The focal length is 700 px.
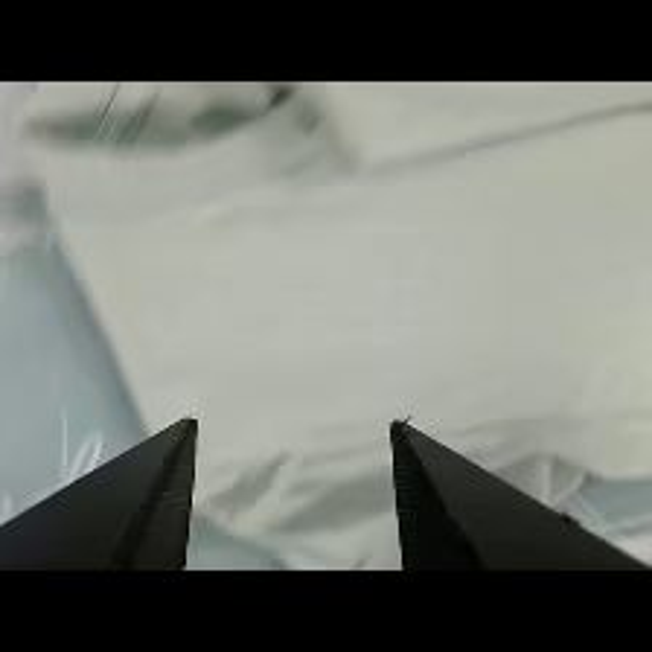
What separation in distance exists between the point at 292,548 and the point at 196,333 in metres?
0.143

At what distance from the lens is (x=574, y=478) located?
40.8 centimetres

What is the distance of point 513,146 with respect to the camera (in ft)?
0.854

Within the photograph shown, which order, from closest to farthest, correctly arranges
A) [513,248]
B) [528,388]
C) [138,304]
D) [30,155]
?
[30,155] → [138,304] → [513,248] → [528,388]

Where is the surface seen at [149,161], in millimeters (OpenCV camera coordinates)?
(-47, -54, 214)

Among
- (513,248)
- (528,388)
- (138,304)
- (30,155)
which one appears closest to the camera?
(30,155)

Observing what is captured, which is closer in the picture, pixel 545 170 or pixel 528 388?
pixel 545 170

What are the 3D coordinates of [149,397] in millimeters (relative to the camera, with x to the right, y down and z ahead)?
(-58, 23, 264)

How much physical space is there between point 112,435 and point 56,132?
0.118 m

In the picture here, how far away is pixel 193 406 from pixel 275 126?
0.112 m

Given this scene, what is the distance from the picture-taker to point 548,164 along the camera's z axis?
0.889ft

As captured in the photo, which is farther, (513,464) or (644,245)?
(513,464)

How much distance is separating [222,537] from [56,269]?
0.156 metres

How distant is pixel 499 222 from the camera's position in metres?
0.278

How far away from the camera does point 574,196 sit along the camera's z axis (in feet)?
0.935

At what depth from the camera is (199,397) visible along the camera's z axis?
27.2 cm

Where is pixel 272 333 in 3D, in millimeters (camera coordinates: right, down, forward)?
(-12, -2, 267)

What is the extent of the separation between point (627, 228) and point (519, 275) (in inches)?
2.17

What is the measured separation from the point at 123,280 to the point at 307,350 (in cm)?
8.0

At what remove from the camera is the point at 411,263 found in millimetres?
274

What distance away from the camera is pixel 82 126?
201 millimetres

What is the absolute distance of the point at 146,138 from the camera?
0.688ft

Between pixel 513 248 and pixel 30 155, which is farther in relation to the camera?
pixel 513 248
